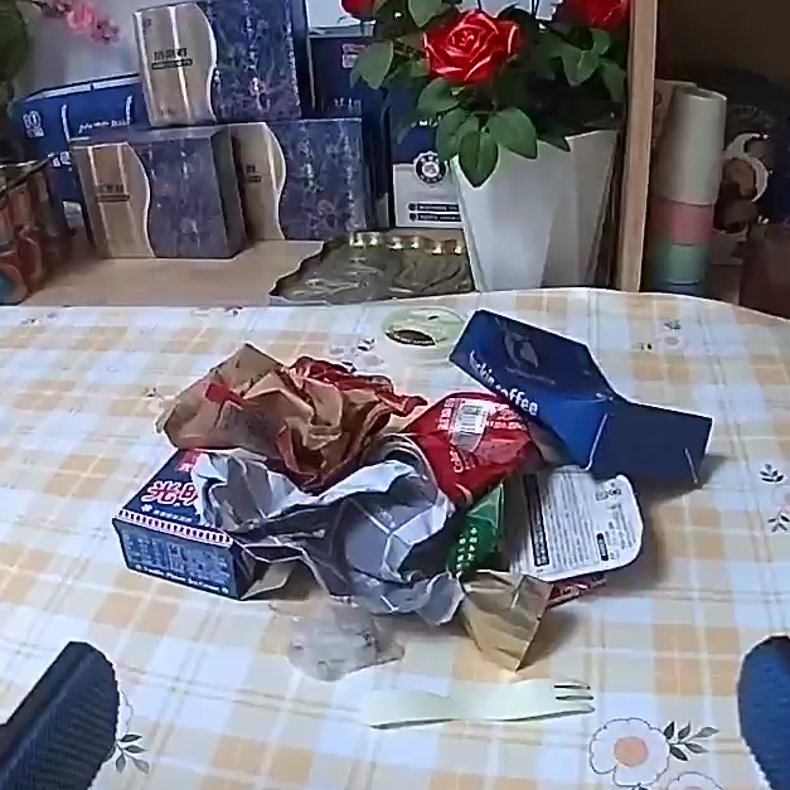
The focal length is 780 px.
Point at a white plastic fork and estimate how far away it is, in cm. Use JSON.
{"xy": [531, 698], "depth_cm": 36.9}
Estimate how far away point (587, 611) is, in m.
0.416
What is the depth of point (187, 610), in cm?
42.2
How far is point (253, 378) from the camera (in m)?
0.482
